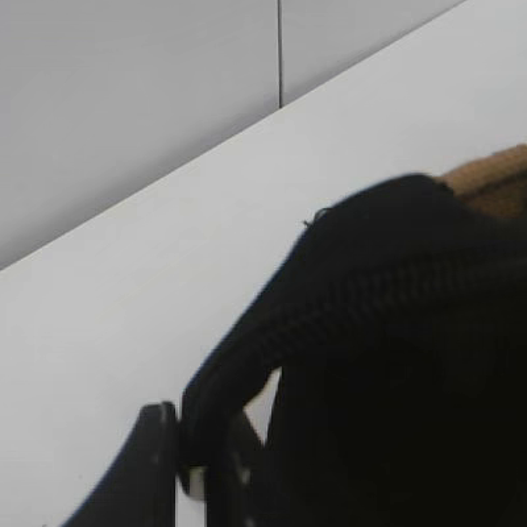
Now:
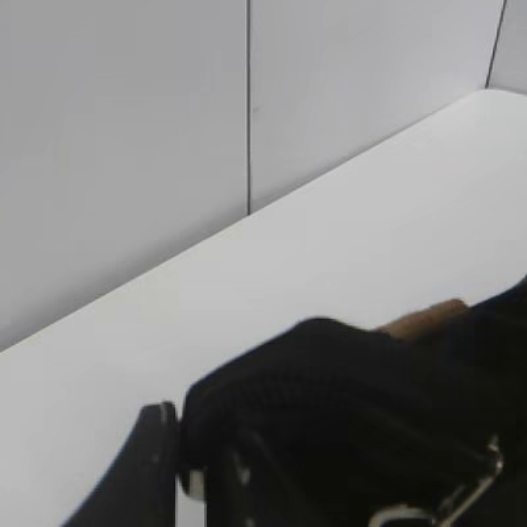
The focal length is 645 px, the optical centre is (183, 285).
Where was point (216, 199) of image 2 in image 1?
[246, 92]
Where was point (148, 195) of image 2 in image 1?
[173, 88]
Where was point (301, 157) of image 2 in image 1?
[336, 43]
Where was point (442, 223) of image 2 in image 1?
[489, 108]
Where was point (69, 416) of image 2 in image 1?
[99, 314]
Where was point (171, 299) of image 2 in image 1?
[200, 197]
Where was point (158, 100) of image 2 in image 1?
out of view
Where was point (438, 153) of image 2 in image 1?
[486, 34]
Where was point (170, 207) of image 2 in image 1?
[197, 101]
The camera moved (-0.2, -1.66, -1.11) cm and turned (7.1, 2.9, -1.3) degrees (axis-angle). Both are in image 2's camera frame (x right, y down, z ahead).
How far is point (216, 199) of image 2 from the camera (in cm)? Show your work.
Match in image 1: (246, 92)
Lens distortion: small
Without the rotation = (246, 92) rotated by (-7.1, -2.9, 1.3) degrees = (215, 178)
Shift in y = 178 - 199 = -21 px
Pixels from centre = 178 - 285 = -107 px
Depth = (focal length * move down - pixels from centre * move ahead) / shift = (645 * (-1.66) - (-107) * (-1.11)) / (-21) = (-1070.7 - 118.77) / (-21) = -1189.47 / (-21) = 56.6 cm
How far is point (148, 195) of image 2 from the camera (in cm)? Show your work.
Match in image 1: (173, 88)
Lens distortion: small
Without the rotation = (173, 88) rotated by (-7.1, -2.9, 1.3) degrees = (144, 172)
Shift in y = 172 - 195 = -23 px
Pixels from centre = 172 - 285 = -113 px
Depth = (focal length * move down - pixels from centre * move ahead) / shift = (645 * (-1.66) - (-113) * (-1.11)) / (-23) = (-1070.7 - 125.43) / (-23) = -1196.13 / (-23) = 52.0 cm
